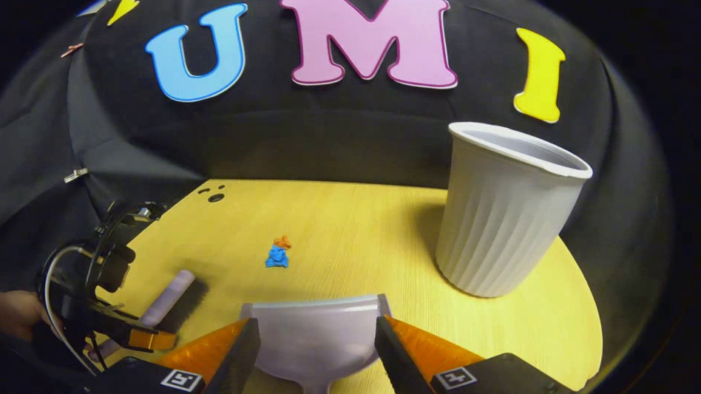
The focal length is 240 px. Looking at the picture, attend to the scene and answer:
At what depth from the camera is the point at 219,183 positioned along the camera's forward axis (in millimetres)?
698

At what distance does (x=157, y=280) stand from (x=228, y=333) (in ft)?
1.246

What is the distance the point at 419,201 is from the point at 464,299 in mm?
327

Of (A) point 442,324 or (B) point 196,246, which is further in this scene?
(B) point 196,246

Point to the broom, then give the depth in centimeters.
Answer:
[170, 296], 24.5 centimeters

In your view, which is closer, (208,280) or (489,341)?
(489,341)

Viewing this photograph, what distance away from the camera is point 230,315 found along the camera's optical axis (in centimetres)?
27.6

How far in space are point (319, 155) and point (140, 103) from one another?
2.167ft

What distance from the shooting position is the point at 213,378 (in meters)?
0.055

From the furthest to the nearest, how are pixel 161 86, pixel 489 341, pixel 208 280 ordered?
pixel 161 86 > pixel 208 280 > pixel 489 341

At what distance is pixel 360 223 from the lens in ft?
1.647

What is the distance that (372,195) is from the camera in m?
0.616

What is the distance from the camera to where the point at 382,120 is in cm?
54.8

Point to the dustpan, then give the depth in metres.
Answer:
(316, 335), 0.249 metres

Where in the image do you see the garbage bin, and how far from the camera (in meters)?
(507, 222), 0.236 meters

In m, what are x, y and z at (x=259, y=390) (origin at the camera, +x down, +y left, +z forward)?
(0.261, 0.098, 0.173)

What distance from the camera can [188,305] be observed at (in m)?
0.277

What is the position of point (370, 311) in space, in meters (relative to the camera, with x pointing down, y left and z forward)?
(0.175, -0.032, 0.287)

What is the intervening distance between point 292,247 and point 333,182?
1.000 feet

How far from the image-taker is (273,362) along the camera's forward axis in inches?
8.13
